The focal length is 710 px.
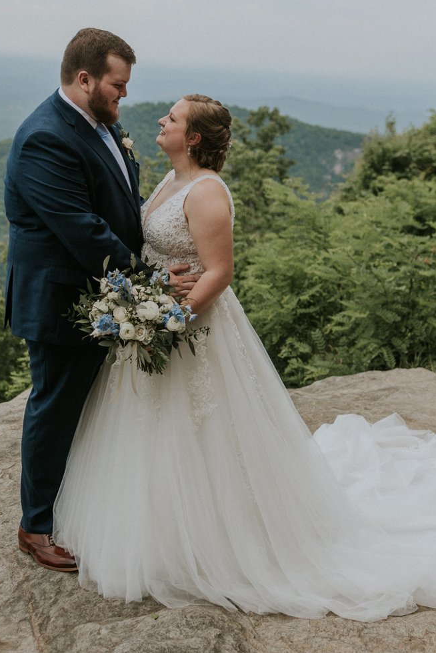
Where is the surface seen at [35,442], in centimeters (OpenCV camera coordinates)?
(-88, 56, 355)

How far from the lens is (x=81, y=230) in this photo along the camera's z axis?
3113mm

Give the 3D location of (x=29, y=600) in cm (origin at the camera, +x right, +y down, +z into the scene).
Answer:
(-82, 118, 325)

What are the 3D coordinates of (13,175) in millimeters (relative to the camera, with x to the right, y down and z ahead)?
(-934, -691, 3227)

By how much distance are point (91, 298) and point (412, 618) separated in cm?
198

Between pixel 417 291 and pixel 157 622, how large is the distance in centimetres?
461

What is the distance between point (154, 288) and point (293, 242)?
552 cm

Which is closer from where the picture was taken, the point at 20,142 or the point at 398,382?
the point at 20,142

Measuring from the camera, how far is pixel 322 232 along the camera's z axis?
8.35 m

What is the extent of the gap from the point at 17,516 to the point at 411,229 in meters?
8.36

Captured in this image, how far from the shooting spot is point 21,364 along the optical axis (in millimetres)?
20734

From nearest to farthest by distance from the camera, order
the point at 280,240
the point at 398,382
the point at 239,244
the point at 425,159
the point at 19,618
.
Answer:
the point at 19,618, the point at 398,382, the point at 280,240, the point at 239,244, the point at 425,159

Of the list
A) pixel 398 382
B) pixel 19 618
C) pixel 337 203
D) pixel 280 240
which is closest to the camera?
pixel 19 618

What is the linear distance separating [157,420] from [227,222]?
3.27 ft

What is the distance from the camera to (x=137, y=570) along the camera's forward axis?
3303 mm

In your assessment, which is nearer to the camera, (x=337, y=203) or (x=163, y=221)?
(x=163, y=221)

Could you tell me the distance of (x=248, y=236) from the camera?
11.7m

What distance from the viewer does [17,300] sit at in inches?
134

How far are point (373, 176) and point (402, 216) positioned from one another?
8093 millimetres

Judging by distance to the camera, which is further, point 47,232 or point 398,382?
point 398,382

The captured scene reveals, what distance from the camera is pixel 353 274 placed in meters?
6.92

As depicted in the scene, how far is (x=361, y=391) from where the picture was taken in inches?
230

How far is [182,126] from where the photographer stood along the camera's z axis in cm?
329
